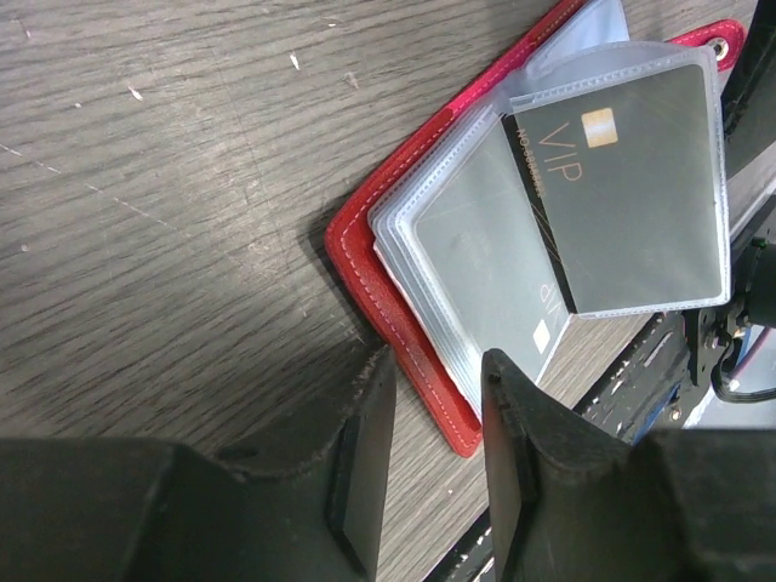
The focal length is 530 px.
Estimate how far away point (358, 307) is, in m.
0.142
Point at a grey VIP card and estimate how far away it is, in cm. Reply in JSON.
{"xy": [612, 150], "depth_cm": 15.1}
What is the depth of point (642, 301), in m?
0.188
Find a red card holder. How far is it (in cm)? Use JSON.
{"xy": [348, 233], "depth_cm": 12.8}
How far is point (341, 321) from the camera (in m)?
0.139
